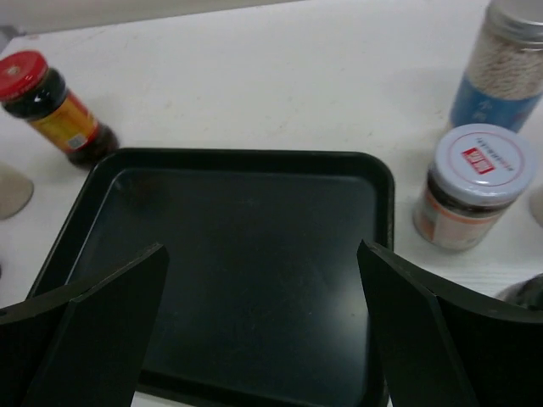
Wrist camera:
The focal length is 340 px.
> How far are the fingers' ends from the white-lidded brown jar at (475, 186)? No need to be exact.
152 mm
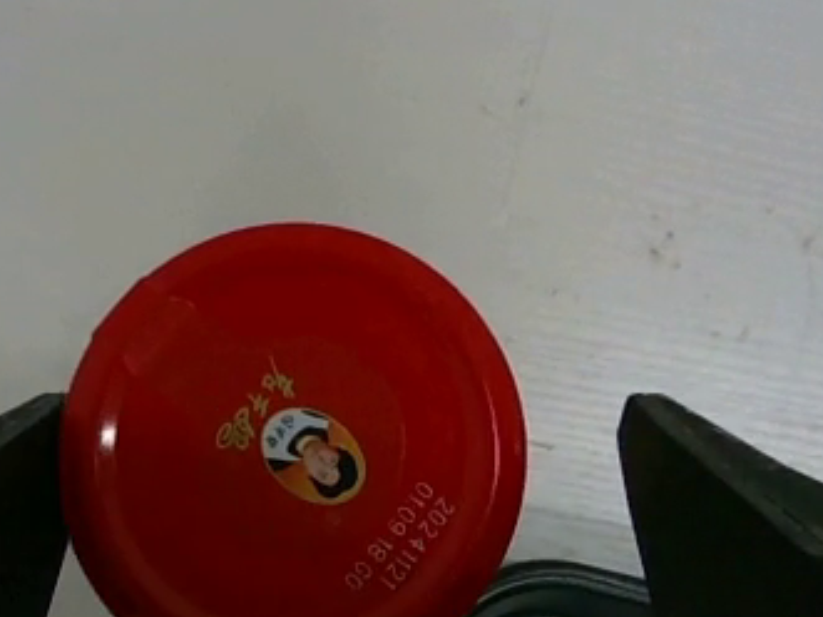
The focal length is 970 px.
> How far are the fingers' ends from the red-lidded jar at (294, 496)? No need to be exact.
20 mm
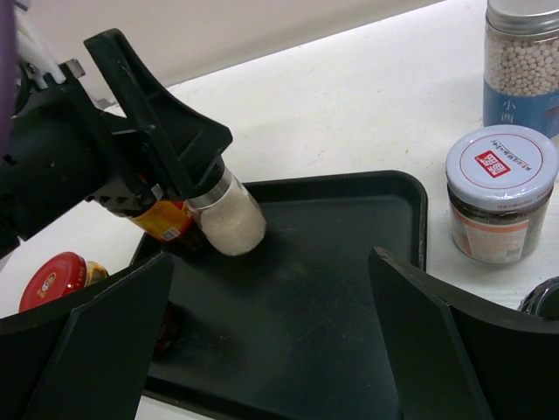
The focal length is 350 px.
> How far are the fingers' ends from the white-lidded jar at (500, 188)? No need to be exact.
151 mm
